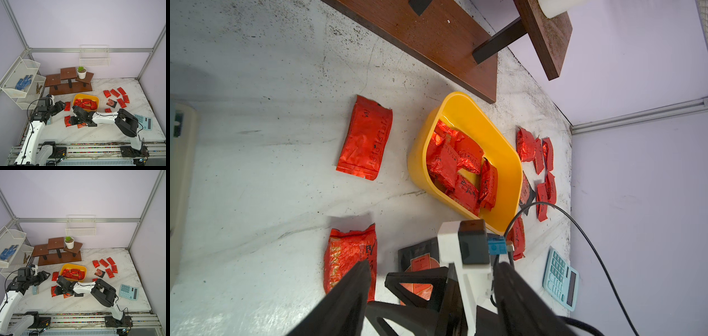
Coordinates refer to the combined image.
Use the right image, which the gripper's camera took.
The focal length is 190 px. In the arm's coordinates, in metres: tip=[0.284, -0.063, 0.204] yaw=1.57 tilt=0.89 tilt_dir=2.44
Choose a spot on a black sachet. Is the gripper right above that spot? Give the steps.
Black sachet: pixel (417, 259)
Where the gripper would land: (342, 228)
Error right in the picture ≈ 0.112 m
Error up in the picture ≈ -0.054 m
Picture right, in the arm's axes = (cos(yaw), sin(yaw)) = (cos(1.57), sin(1.57)) = (0.001, 1.000)
Picture up, in the arm's axes = (-sin(yaw), cos(yaw)) = (-1.000, 0.001)
Move = error right × picture right + error up × picture up = 0.112 × (0.001, 1.000) + (-0.054) × (-1.000, 0.001) = (0.054, 0.112) m
Goal = tip + move = (0.284, -0.063) + (0.054, 0.112) = (0.338, 0.049) m
Length of the move = √(0.054² + 0.112²) = 0.124 m
Lined up (within 0.02 m)? 0.124 ≥ 0.02, so no
